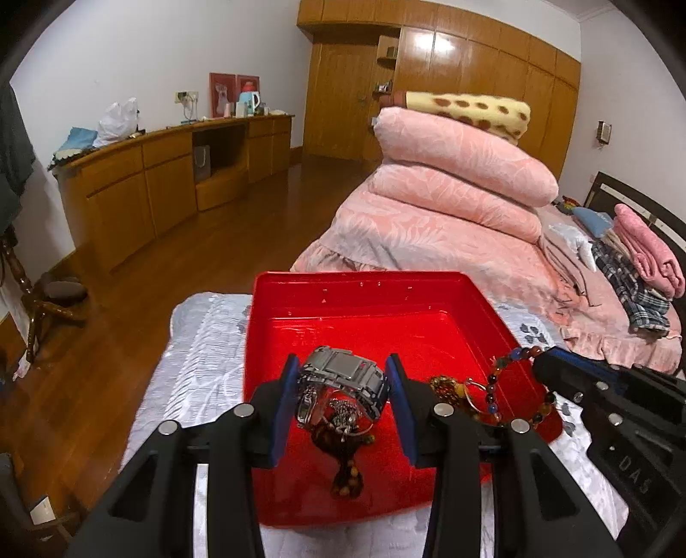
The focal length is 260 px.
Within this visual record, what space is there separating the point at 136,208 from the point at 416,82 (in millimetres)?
2917

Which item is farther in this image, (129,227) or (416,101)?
(129,227)

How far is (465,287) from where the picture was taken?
301 millimetres

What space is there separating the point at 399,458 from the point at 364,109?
3.71 metres

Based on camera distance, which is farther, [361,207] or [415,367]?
[361,207]

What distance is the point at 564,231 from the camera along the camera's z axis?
809mm

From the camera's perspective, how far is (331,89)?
2815 millimetres

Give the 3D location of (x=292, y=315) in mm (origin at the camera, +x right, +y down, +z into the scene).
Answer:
(-59, 27, 300)

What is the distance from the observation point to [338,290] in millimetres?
289

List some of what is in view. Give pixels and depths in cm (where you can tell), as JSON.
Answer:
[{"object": "red tin box", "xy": [365, 283], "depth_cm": 29.0}, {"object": "silver metal watch", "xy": [343, 374], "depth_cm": 10.3}, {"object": "multicoloured bead bracelet", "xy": [521, 386]}, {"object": "wooden sideboard", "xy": [172, 172], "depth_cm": 115.2}, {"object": "dark bead string", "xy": [345, 464]}]

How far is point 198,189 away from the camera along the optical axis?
141.4 cm

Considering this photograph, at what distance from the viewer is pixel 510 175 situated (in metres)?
0.63

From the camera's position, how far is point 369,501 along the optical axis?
0.16 meters

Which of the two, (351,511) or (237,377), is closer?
(351,511)

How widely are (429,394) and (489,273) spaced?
0.65m

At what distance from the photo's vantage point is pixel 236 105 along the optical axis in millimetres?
1552

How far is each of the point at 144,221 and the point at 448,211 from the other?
1.45 meters

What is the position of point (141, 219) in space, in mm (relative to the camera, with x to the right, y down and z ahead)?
(-1070, -384, 1060)
